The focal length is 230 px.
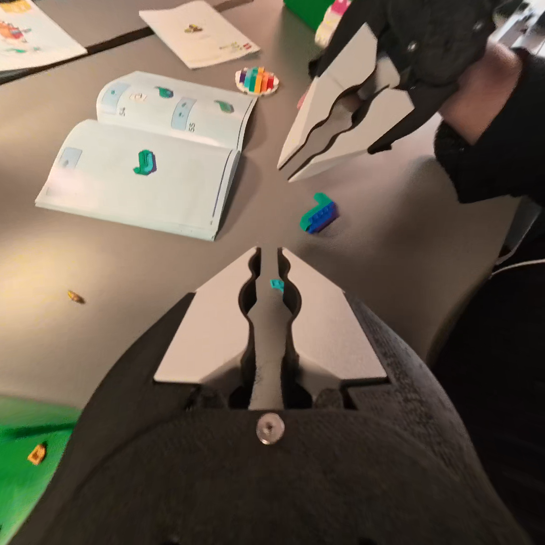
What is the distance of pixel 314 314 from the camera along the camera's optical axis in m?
0.085

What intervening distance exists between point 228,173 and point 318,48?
362mm

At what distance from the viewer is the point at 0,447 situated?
14.5 cm

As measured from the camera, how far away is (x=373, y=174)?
0.953 feet

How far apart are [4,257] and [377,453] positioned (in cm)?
29.4

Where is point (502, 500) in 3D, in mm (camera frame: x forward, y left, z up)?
(136, -137, -135)

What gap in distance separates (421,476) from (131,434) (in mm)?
61

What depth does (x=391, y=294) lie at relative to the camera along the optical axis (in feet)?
0.736

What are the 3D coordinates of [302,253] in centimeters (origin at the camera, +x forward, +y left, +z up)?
(23.2, -3.0, 1.9)

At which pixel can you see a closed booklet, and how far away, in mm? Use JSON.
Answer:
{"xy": [203, 32], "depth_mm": 377}

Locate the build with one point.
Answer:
(284, 174)

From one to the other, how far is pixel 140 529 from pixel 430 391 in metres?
0.069

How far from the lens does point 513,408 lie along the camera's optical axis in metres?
0.153

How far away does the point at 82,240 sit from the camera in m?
0.209

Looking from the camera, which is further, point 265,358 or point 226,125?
point 226,125

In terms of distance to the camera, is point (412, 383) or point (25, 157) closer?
point (412, 383)

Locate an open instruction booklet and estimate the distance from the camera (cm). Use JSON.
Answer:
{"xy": [147, 153], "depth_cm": 23.8}

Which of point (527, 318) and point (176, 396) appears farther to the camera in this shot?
point (527, 318)

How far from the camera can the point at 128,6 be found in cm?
38.6

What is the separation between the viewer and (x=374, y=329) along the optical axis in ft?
0.260
